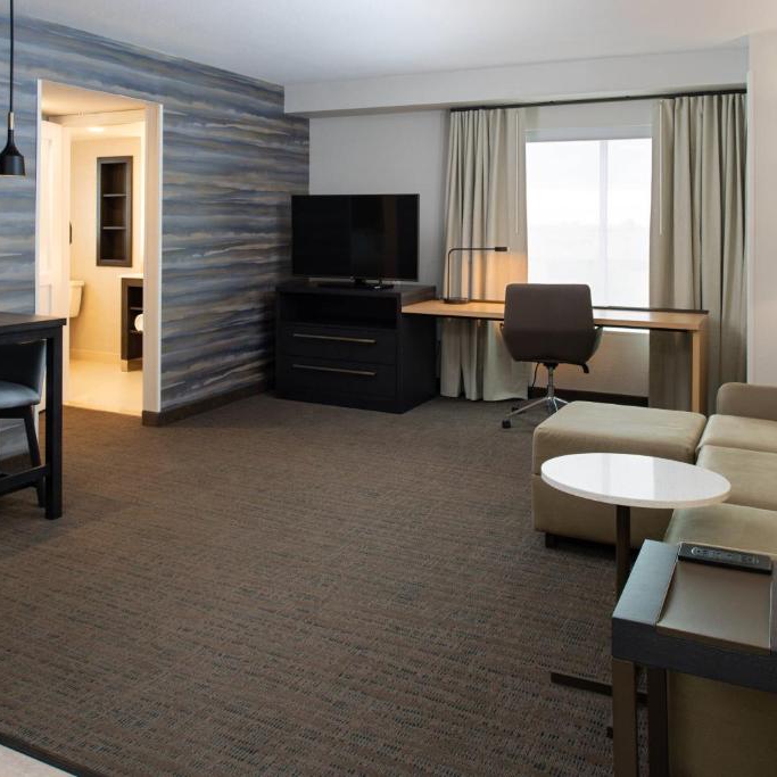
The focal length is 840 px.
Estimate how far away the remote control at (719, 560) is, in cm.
156.8
